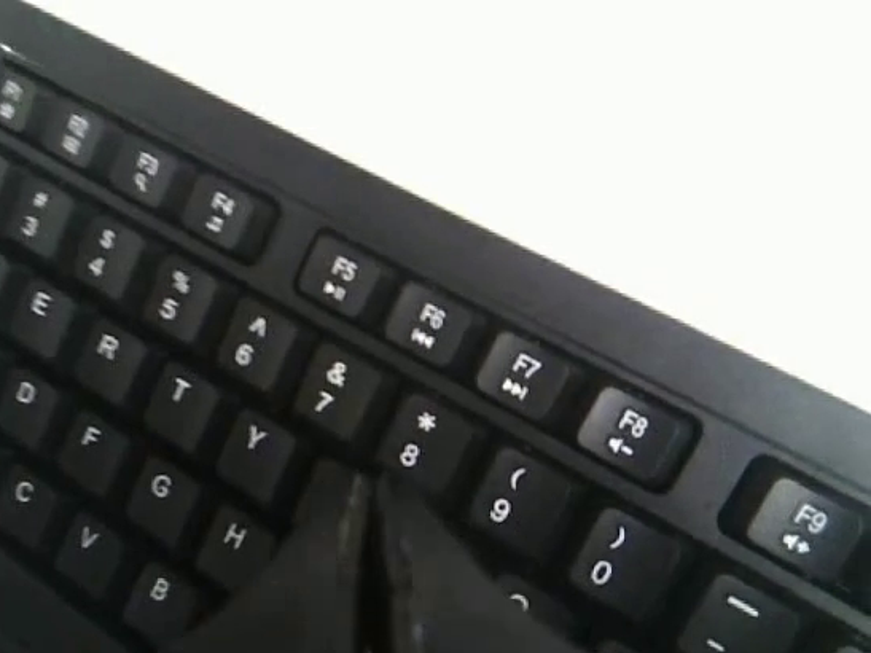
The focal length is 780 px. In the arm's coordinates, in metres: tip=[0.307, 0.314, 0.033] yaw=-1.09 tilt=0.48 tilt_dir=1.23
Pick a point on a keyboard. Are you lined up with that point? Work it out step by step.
Keyboard: pixel (93, 352)
Spot straight below the gripper: (413, 532)
Gap right in the picture ≈ -0.071 m
Gap up in the picture ≈ 0.031 m
Picture right, in the arm's axes = (cos(yaw), sin(yaw)) = (cos(-1.09), sin(-1.09)) = (0.462, -0.887)
Picture up, in the arm's axes = (-sin(yaw), cos(yaw)) = (0.887, 0.462)
Move = gap right × picture right + gap up × picture up = -0.071 × (0.462, -0.887) + 0.031 × (0.887, 0.462) = (-0.005, 0.077) m
Target = tip + move = (0.307, 0.314) + (-0.005, 0.077) = (0.302, 0.391) m
Length of the move = √((-0.005)² + 0.077²) = 0.077 m
Lined up (within 0.02 m)? 0.077 ≥ 0.02, so no
